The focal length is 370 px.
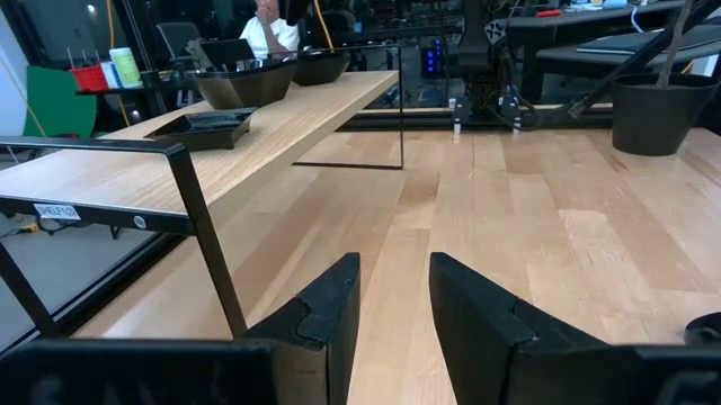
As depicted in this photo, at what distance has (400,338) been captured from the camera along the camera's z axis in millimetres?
275

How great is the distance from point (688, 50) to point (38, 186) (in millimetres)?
957

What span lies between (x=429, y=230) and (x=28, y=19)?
15.524 ft

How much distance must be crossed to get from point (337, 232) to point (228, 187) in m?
0.23

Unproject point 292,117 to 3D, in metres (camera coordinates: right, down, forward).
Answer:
(-0.062, -0.077, 0.316)

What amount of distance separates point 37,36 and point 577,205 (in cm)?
480.2

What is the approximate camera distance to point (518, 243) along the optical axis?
369 mm

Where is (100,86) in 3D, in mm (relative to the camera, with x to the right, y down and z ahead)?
(-1802, -821, 2473)

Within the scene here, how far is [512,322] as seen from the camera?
0.07m

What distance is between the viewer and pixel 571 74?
3.396 feet

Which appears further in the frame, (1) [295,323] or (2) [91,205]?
(2) [91,205]

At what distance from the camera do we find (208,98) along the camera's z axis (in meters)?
0.35

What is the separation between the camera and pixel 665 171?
0.48 m

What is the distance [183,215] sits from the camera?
0.17m

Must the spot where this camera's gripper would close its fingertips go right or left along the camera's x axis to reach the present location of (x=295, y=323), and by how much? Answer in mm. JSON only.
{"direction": "left", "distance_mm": 22}

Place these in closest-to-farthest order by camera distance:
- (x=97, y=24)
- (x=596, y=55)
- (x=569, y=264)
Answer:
(x=569, y=264)
(x=596, y=55)
(x=97, y=24)

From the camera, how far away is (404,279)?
0.34 m

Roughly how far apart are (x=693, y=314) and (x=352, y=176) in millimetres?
418

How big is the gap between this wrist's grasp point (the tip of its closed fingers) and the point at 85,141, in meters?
0.17

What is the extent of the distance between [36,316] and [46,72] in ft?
13.98

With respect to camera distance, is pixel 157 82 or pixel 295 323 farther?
pixel 157 82

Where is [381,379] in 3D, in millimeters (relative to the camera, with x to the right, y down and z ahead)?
(12, 117, 245)

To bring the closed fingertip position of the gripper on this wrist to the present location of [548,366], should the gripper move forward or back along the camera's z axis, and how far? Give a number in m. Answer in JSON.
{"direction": "back", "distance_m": 0.058}

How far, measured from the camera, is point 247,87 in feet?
1.12

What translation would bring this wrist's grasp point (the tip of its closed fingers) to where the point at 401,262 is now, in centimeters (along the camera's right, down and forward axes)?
(2.7, 3.7, 24.8)

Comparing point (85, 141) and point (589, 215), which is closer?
point (85, 141)

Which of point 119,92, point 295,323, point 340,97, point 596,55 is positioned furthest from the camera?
point 119,92
